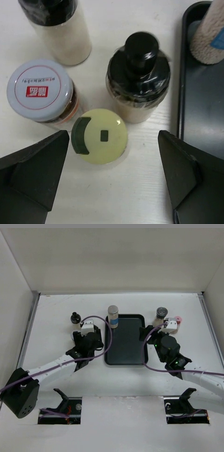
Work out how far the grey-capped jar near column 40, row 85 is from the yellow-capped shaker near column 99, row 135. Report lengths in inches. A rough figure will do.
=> 3 inches
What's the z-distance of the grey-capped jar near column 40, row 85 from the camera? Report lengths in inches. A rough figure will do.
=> 7 inches
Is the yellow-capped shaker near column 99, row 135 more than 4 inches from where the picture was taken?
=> Yes
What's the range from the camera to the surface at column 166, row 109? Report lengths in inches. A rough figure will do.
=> 10 inches
